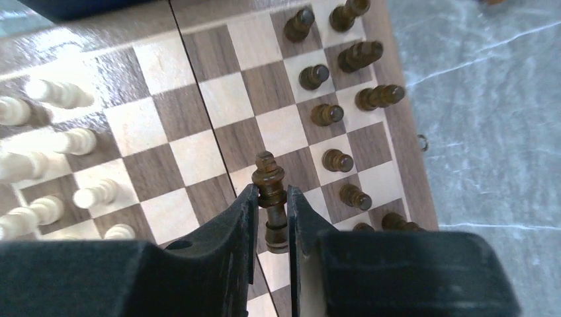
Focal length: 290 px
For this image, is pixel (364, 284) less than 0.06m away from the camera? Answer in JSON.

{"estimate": true}

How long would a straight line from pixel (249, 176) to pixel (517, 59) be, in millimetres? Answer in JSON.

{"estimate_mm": 266}

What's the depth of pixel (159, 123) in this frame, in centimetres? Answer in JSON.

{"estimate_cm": 18.1}

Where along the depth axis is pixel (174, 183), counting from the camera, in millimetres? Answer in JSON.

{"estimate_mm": 186}

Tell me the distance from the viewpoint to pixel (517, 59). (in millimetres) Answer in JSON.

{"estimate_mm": 260}

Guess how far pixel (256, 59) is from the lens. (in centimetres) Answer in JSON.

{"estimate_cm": 19.0}

